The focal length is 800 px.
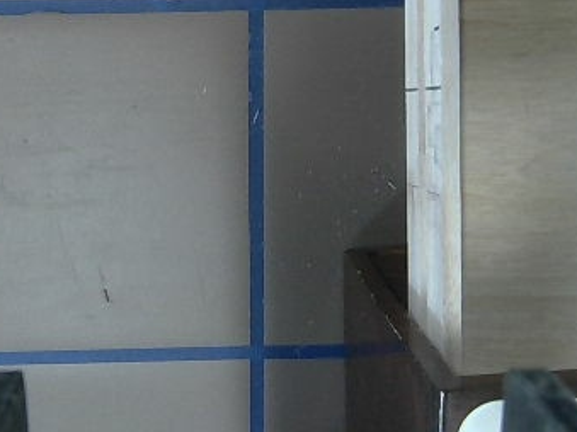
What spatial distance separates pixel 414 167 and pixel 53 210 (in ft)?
0.794

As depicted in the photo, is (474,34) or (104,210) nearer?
(474,34)

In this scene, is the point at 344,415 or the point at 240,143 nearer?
the point at 240,143

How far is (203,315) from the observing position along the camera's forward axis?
1.757 ft

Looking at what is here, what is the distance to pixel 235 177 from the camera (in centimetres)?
51.7

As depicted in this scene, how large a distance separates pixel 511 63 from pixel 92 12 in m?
0.251

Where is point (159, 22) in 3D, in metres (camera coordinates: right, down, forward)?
(-0.081, -0.121, 0.490)

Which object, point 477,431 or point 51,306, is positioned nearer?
point 477,431

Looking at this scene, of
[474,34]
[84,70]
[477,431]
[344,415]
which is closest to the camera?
[477,431]

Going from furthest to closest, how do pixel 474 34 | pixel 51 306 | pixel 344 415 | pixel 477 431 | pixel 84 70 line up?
1. pixel 344 415
2. pixel 51 306
3. pixel 84 70
4. pixel 474 34
5. pixel 477 431

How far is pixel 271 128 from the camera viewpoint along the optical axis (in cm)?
51.2

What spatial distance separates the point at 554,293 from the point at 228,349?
21.9 cm

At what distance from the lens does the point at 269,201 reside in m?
0.523

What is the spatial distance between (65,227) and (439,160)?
0.868ft

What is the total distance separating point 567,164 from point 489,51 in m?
0.069

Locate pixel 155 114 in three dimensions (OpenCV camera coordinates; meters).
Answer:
(-0.085, -0.065, 0.502)

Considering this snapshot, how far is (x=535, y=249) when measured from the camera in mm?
417

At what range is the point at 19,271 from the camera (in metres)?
0.516

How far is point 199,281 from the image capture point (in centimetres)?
53.0

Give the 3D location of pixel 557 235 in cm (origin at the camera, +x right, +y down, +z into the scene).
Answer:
(13.4, 1.0, 41.6)

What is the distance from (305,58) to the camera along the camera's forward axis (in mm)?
504

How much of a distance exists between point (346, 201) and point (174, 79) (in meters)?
0.137

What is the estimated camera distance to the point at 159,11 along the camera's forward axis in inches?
19.21
